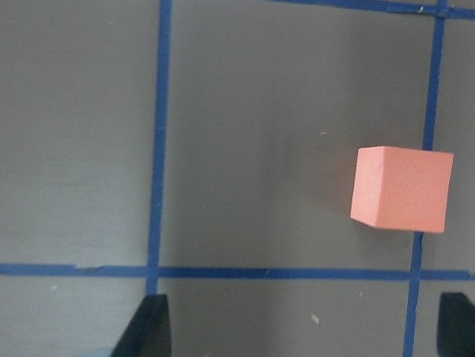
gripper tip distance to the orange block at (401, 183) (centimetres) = 21.3
